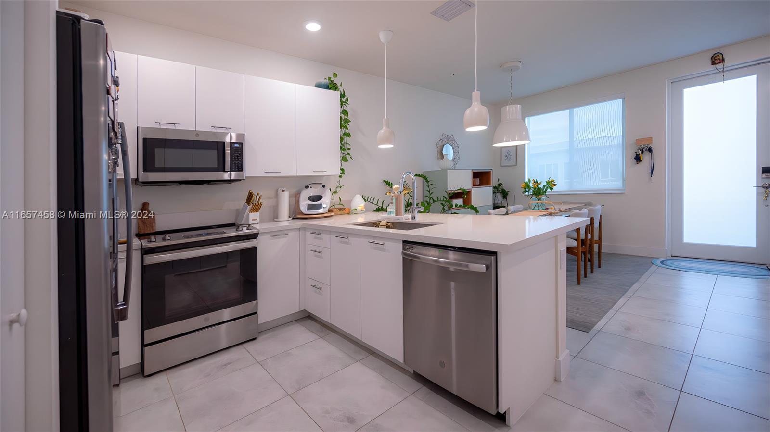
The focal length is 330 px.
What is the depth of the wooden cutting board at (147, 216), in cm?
262.3
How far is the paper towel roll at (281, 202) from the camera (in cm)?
332.8
